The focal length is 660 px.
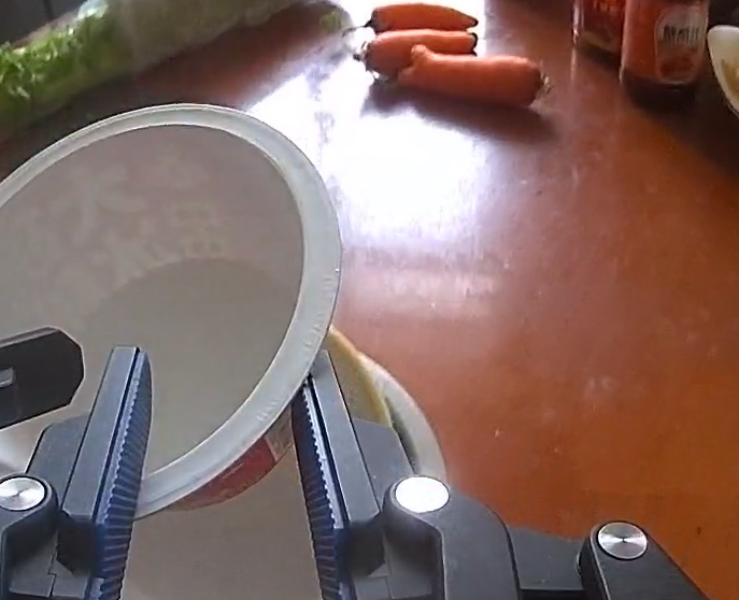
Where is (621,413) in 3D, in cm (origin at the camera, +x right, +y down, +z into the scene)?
(10.6, 4.9, 26.1)

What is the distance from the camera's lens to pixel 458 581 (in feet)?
0.24

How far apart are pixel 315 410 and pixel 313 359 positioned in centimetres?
1.2

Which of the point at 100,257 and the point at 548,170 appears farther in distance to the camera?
the point at 548,170

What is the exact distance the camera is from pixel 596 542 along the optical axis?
0.08 metres

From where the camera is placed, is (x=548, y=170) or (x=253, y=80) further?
(x=253, y=80)

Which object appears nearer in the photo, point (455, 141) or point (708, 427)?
point (708, 427)

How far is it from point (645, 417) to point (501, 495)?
71 mm

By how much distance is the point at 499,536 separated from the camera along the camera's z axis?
3.18 inches

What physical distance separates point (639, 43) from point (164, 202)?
0.36m

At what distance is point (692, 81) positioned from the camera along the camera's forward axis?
1.338 feet

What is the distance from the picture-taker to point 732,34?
0.44 meters

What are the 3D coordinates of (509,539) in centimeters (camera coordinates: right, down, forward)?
(1.9, 3.1, 8.1)

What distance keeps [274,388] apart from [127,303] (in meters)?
0.09

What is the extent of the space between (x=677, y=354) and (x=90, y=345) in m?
0.24

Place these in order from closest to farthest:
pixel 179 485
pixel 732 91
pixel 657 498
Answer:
1. pixel 179 485
2. pixel 657 498
3. pixel 732 91

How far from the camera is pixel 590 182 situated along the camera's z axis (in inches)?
14.57

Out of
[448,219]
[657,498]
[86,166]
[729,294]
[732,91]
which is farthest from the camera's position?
[732,91]

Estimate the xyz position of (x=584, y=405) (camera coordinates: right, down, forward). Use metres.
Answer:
(0.090, 0.045, 0.266)

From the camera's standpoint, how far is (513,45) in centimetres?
50.6

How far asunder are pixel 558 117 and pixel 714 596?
317mm

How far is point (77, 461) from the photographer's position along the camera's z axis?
8.7 cm

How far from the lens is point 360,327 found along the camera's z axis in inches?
11.87
